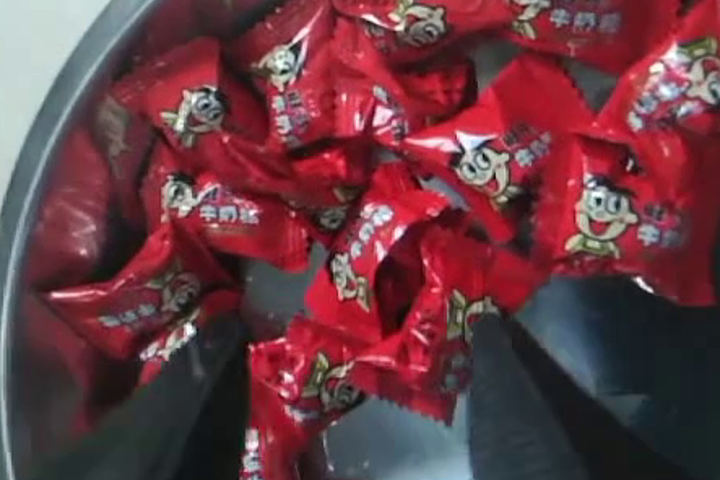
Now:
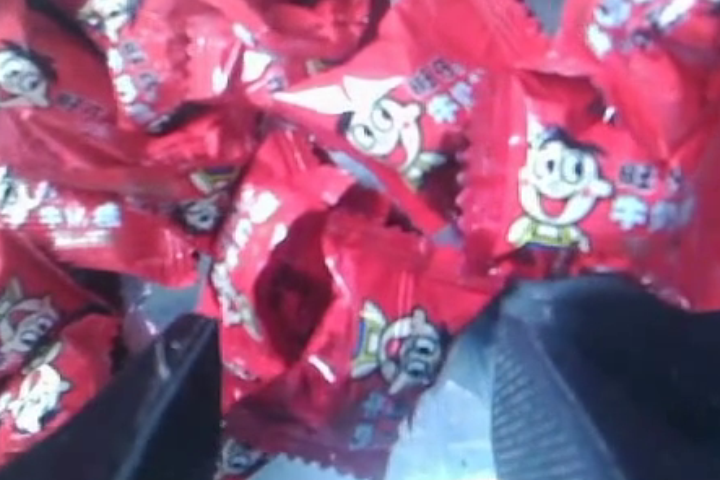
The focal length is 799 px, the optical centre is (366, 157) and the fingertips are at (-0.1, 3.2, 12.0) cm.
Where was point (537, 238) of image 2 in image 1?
[585, 248]
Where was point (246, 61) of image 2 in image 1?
[377, 111]
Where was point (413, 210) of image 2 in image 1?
[491, 226]
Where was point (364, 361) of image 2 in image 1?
[454, 329]
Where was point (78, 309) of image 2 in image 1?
[214, 284]
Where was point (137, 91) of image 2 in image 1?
[292, 127]
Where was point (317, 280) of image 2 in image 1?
[412, 272]
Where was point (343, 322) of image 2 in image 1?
[437, 302]
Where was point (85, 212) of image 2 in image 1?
[235, 210]
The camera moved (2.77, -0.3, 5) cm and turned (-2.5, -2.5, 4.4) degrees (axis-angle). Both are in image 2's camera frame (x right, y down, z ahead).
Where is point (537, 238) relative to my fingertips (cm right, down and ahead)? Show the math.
Same point in image 1: (585, 248)
Lens distortion: small
With the camera's turn undone = (585, 248) rotated by (2.5, 2.5, -4.4) degrees = (627, 195)
Parallax in x = 627 - 537 = 90 px
Pixels from centre = 627 - 366 = 261 px
Depth = (focal length × move right - pixels from centre × move ahead) / parallax = (799 × 2.77 - 261 × 5) / 90 = (2213.23 - 1305) / 90 = 908.23 / 90 = 10.1 cm
Right of the camera = (x - centre x) × depth / focal length = (537 - 366) × 10.1 / 799 = 2.2 cm
Down from the camera = (y - centre y) × depth / focal length = (238 - 157) × 10.1 / 799 = 1.0 cm
From the fingertips = (right, down, depth) - fingertips = (2.2, 1.0, 10.1) - (-0.1, 3.2, 12.0) = (2.3, -2.2, -1.9) cm
Between the fingers? no
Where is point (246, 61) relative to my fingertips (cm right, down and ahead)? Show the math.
Same point in image 1: (377, 111)
Lens distortion: small
With the camera's turn undone = (377, 111) rotated by (2.5, 2.5, -4.4) degrees = (407, 74)
Parallax in x = 407 - 246 = 161 px
Pixels from centre = 407 - 366 = 41 px
Depth = (focal length × move right - pixels from centre × move ahead) / parallax = (799 × 2.77 - 41 × 5) / 161 = (2213.23 - 205) / 161 = 2008.23 / 161 = 12.5 cm
Right of the camera = (x - centre x) × depth / focal length = (246 - 366) × 12.5 / 799 = -1.9 cm
Down from the camera = (y - centre y) × depth / focal length = (61 - 157) × 12.5 / 799 = -1.5 cm
From the fingertips = (right, down, depth) - fingertips = (-1.9, -1.5, 12.5) - (-0.1, 3.2, 12.0) = (-1.8, -4.7, 0.5) cm
Between the fingers? no
